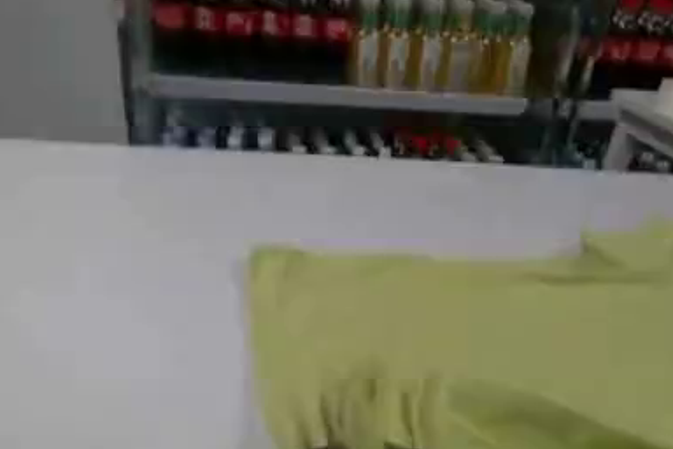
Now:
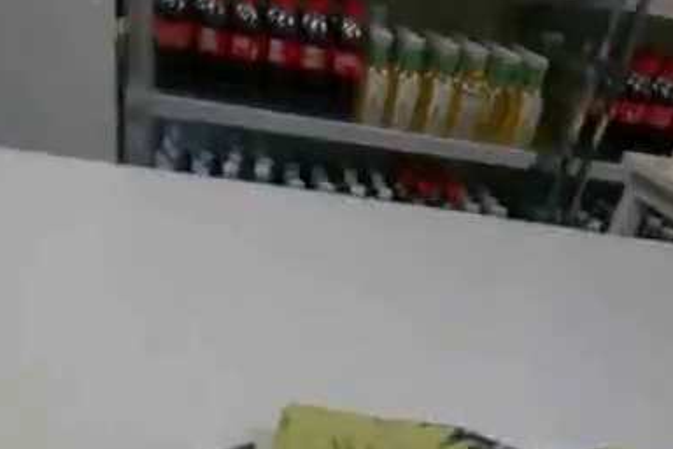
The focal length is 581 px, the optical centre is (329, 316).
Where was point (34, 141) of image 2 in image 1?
[40, 132]
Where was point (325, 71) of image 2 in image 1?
[318, 38]
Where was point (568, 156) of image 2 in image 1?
[559, 100]
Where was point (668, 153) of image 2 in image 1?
[655, 88]
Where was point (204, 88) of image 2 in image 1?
[203, 66]
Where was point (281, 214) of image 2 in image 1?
[299, 179]
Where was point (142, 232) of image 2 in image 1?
[184, 204]
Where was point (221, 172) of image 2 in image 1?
[226, 146]
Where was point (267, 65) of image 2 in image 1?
[261, 38]
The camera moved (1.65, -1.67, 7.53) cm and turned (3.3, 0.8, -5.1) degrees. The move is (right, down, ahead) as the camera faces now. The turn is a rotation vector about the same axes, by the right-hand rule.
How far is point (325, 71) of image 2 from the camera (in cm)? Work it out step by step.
Same point in image 1: (318, 38)
Lens distortion: small
Corrected for the turn = (318, 38) rotated by (-3.3, -0.8, 5.1) degrees = (333, 78)
Shift in x = 333 - 325 = 8 px, too small to triangulate
Depth ≈ 122.2 cm
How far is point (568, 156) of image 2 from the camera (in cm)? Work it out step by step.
Same point in image 1: (559, 100)
Lens distortion: small
Corrected for the turn = (559, 100) rotated by (-3.3, -0.8, 5.1) degrees = (562, 159)
Shift in x = 562 - 568 = -6 px, too small to triangulate
Depth ≈ 125.7 cm
